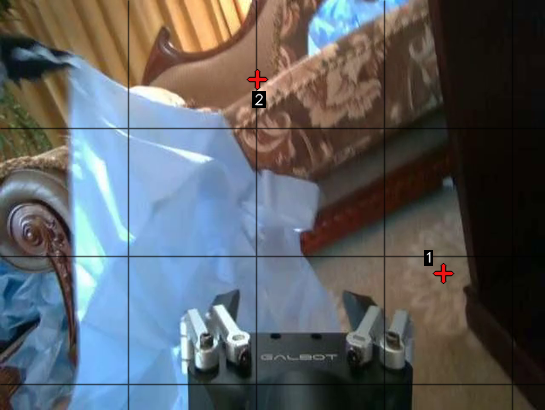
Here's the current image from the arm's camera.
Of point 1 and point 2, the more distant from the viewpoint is point 2.
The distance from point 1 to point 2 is 1142 millimeters.
